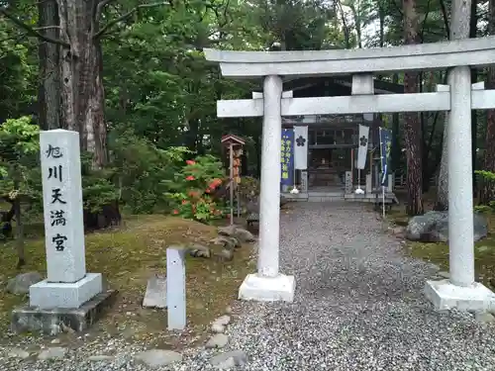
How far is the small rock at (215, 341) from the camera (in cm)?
402.0
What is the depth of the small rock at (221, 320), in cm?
453.1
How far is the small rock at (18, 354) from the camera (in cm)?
387.5
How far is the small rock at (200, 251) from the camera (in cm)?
680.9
